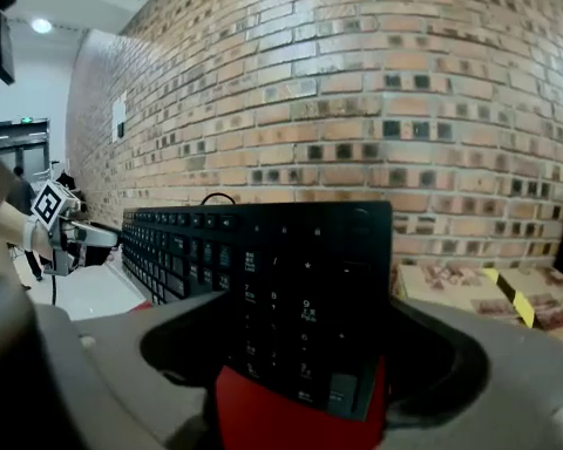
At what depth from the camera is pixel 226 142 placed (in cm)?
56.6

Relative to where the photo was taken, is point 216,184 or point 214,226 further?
point 216,184

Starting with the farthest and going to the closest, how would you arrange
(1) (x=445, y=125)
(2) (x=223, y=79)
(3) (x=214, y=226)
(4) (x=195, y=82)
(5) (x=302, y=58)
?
(4) (x=195, y=82) > (2) (x=223, y=79) > (5) (x=302, y=58) > (1) (x=445, y=125) > (3) (x=214, y=226)

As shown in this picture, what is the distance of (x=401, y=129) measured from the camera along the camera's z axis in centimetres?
33.6

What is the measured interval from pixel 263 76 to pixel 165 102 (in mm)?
543

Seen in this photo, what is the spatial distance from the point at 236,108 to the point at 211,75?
20.0 cm

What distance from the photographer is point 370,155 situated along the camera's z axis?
1.282ft

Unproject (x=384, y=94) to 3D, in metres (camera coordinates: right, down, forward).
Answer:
(0.248, -0.325, 0.325)

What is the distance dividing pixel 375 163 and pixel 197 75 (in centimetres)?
74.1

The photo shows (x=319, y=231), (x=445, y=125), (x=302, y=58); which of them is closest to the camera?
(x=319, y=231)

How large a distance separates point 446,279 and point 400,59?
585 millimetres

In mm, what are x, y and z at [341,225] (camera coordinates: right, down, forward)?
(31, 1, 86)

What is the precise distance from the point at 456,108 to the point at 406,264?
0.445 m

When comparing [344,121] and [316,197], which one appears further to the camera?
[316,197]

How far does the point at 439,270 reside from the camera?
374 mm

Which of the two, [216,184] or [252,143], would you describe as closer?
[252,143]

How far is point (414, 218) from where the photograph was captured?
15.21 inches

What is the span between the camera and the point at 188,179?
27.72 inches

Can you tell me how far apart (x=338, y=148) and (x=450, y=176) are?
1.005 ft

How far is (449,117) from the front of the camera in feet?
0.883

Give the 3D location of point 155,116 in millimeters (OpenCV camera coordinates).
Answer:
(-648, -519, 710)

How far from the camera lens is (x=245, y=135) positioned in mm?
527

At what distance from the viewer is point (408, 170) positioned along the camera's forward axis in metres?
0.359
